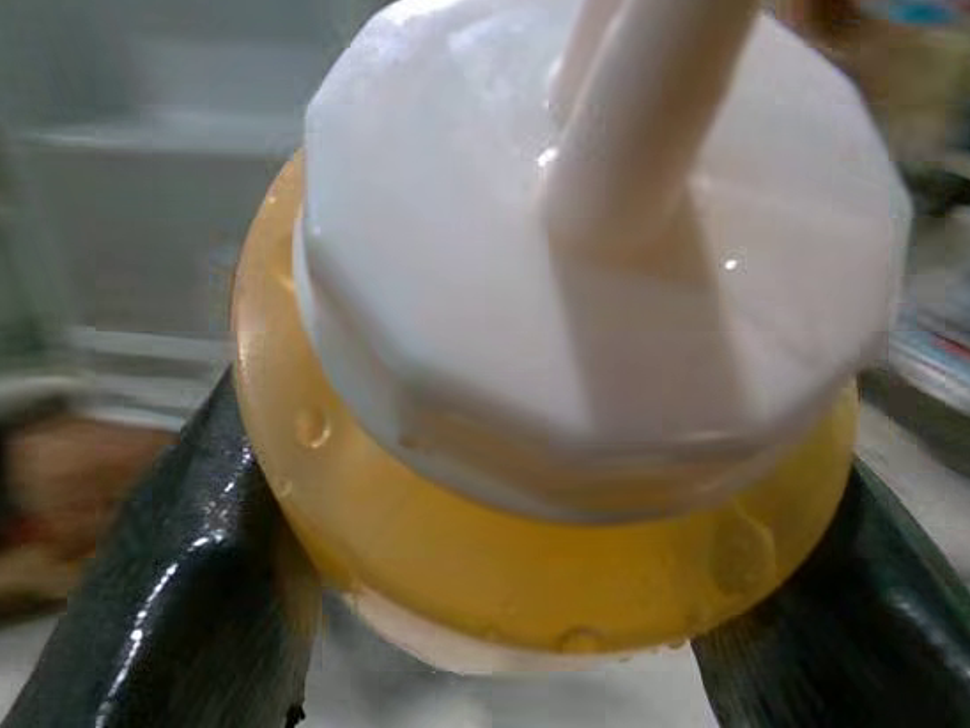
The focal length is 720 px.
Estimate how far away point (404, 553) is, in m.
0.058
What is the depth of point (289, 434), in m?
0.060
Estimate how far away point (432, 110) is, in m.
0.058
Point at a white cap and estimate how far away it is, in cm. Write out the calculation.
Position in the image: (448, 169)
Edge pixels: (302, 317), (875, 133)
Size in pixels = √((875 − 302)² + (317 − 133)²) = 602 px
Real size ≈ 5.2 cm
Distance = focal length × real size / size in pixels = 720 × 5.2 / 602 = 6.2 cm
